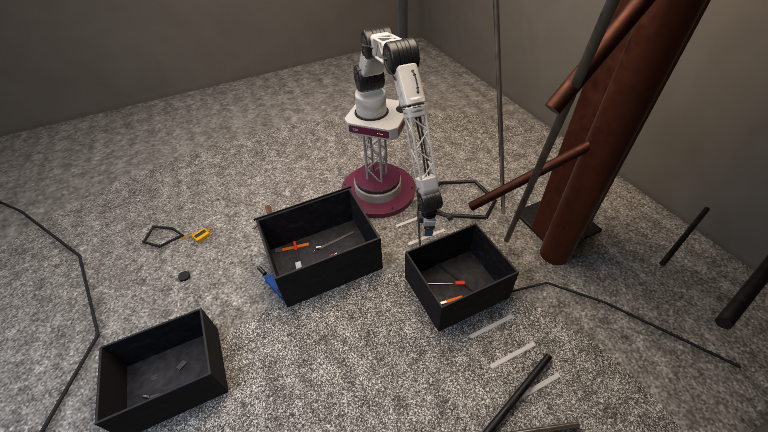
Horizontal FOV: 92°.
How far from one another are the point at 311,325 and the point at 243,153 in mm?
1818

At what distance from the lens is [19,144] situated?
137.39 inches

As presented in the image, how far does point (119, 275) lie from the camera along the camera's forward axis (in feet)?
7.882

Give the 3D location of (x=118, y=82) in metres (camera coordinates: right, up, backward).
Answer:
(-2.641, 1.328, -3.721)

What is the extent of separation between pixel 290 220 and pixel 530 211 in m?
1.630

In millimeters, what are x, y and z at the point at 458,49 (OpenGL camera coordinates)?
(830, 1855, -4169)

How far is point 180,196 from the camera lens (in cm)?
289.9

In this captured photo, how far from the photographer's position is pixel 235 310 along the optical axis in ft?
7.196

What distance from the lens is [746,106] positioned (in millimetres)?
2000

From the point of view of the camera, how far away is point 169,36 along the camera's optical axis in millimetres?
3654

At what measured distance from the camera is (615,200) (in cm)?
267.8

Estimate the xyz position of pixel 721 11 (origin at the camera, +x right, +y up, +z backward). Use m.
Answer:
(1.769, 1.072, -1.961)

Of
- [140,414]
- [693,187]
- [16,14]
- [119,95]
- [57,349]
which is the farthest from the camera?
[119,95]

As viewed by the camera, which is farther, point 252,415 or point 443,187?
point 443,187

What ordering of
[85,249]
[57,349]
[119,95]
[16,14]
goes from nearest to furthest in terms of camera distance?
[57,349], [85,249], [16,14], [119,95]

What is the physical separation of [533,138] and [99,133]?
13.169 ft

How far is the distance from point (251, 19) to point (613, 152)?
12.070 ft

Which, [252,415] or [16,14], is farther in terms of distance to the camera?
[16,14]

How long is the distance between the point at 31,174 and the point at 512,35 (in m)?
4.334

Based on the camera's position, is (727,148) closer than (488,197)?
No

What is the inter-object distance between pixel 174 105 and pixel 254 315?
280.5 centimetres

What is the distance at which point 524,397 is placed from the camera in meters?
1.798

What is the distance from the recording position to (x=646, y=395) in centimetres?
178.7
